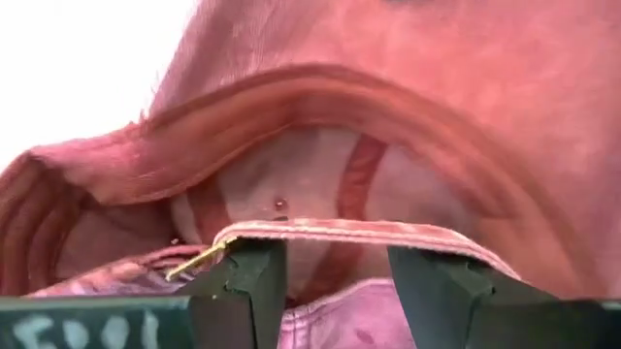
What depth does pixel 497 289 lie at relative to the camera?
0.061m

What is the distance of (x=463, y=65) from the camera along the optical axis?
0.134 meters

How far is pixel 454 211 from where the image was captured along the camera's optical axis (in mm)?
141

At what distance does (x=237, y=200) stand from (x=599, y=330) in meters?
0.135

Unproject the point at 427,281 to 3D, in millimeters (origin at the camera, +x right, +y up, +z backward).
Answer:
(28, -26, -78)

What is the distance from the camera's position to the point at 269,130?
144 millimetres

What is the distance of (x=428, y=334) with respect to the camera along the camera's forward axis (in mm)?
78

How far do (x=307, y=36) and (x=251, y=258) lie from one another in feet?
0.329

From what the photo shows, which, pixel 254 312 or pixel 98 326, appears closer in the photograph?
pixel 98 326

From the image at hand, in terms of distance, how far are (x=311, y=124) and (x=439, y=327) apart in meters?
0.098

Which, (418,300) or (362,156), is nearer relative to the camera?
(418,300)

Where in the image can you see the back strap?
(330, 231)

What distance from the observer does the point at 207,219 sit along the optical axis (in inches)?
5.84

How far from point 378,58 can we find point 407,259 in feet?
0.285

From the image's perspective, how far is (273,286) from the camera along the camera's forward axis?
0.254 ft

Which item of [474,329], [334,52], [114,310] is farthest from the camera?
[334,52]

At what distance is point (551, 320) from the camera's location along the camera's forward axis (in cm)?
4.4

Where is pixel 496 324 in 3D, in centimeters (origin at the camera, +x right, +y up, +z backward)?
(3.2, -2.6, -5.4)
